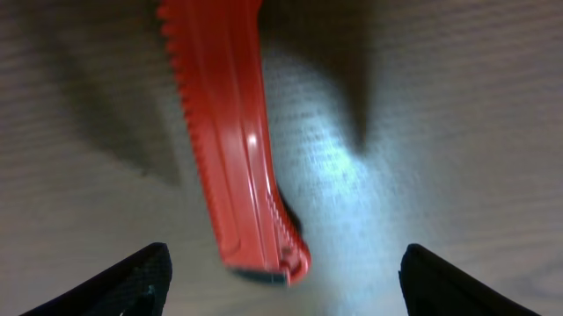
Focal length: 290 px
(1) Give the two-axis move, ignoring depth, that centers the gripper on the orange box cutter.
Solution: 1.7 cm to the left, then 7.0 cm up
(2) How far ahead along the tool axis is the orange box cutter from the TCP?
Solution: approx. 0.7 cm
